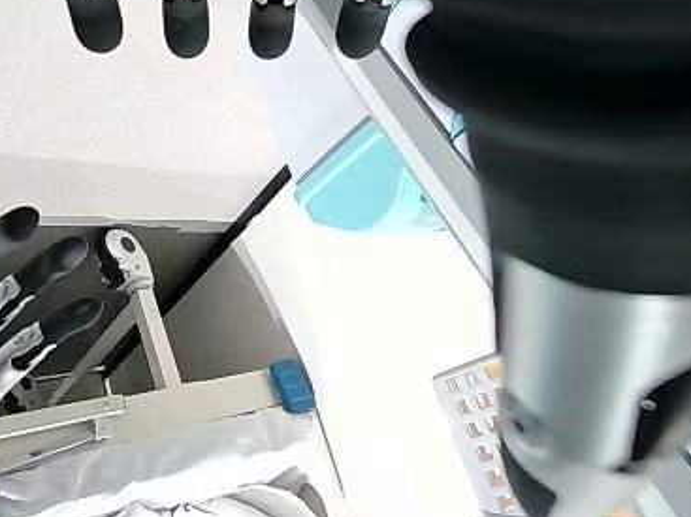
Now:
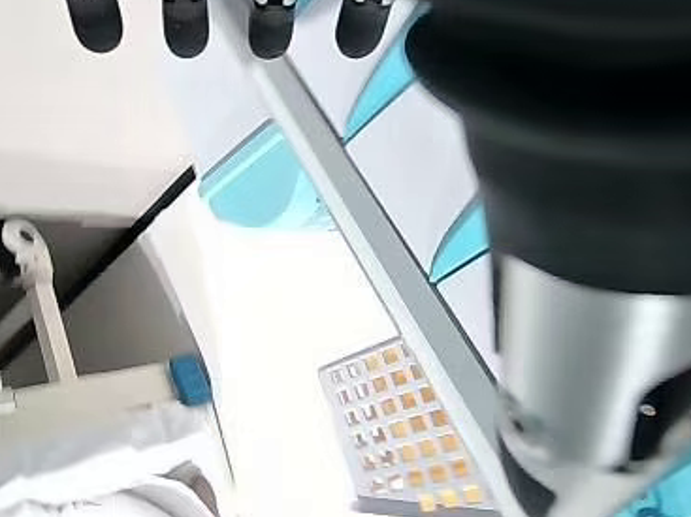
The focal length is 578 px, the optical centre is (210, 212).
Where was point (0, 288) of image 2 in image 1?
[106, 296]
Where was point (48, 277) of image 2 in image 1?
[149, 283]
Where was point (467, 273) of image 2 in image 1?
hidden
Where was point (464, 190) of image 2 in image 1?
hidden
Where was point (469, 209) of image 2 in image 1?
hidden
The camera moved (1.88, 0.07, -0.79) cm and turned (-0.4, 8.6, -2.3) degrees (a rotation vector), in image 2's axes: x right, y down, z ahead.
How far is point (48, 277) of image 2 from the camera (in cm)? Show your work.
In image 1: (149, 283)
Lens distortion: small
Corrected for the turn = (149, 283) rotated by (0.4, -8.6, 2.3) degrees = (56, 276)
Disparity in x = 56 - 48 = 8 px, too small to triangulate
Depth ≈ 133.1 cm
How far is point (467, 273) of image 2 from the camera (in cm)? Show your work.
In image 1: hidden, so can't triangulate
Depth ≈ 35.2 cm
